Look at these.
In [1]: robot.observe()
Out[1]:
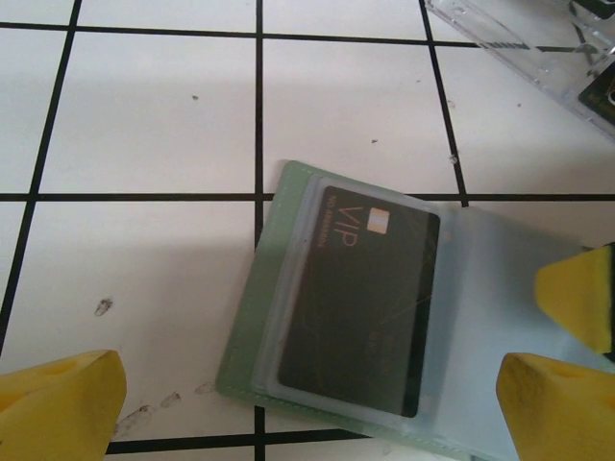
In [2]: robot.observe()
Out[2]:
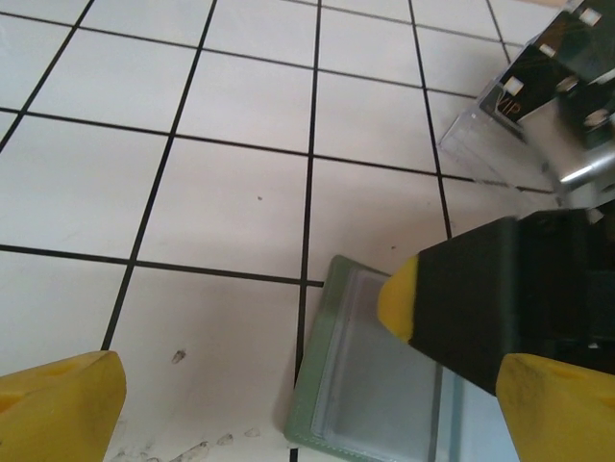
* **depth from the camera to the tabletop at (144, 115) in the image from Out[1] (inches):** 7.3
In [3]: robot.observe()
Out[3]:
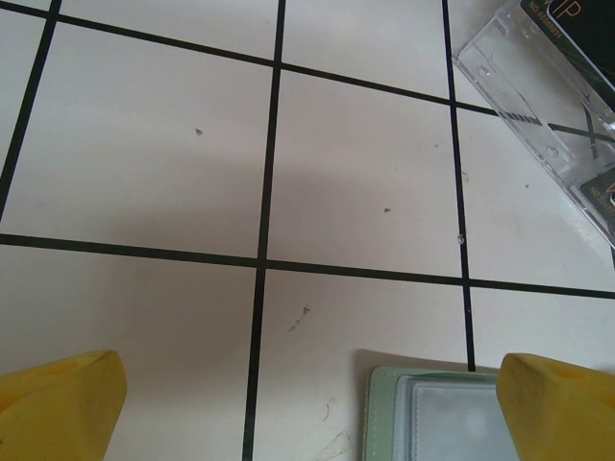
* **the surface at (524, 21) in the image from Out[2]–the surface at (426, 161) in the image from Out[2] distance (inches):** 11.1
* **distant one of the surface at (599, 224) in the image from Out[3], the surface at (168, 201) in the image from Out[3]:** surface at (599, 224) in the image from Out[3]
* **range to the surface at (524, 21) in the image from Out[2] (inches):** 17.1
